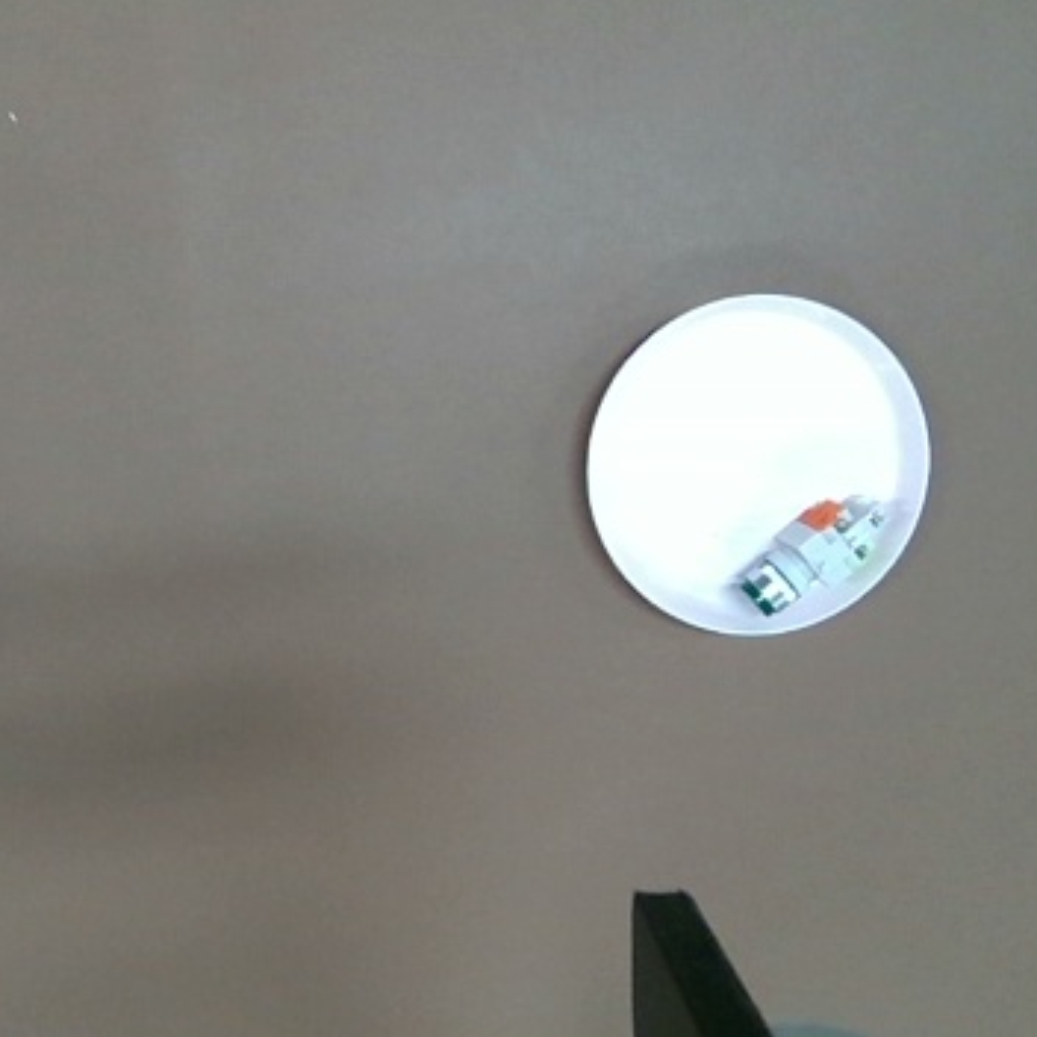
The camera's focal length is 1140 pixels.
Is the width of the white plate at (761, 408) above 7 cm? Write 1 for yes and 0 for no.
1
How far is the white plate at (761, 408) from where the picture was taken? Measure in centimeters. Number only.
62.1
